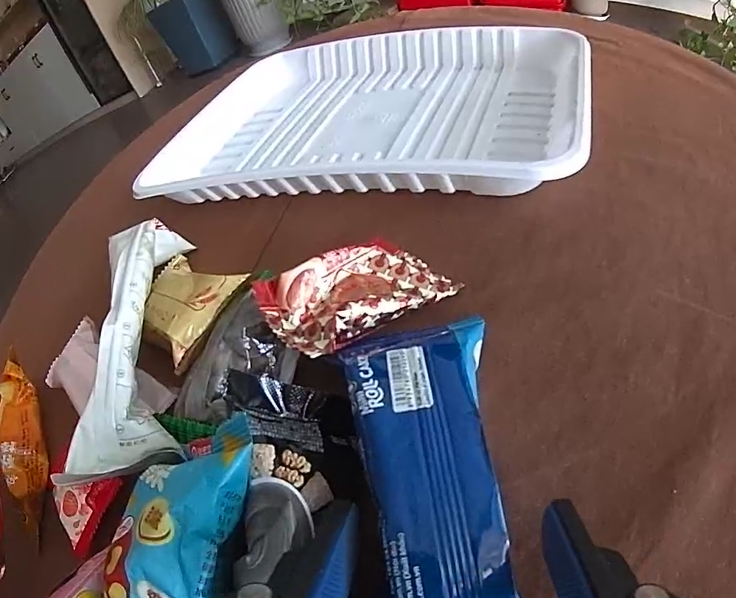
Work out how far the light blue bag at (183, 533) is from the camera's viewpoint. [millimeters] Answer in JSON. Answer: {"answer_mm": 106}
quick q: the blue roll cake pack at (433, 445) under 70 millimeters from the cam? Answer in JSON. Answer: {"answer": false}
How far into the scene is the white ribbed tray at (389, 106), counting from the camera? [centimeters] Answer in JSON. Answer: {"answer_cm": 30.2}
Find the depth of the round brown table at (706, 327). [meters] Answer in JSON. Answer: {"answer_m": 0.140}
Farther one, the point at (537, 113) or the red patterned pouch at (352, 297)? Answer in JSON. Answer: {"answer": "point at (537, 113)"}
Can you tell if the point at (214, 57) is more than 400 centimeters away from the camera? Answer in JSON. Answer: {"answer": false}
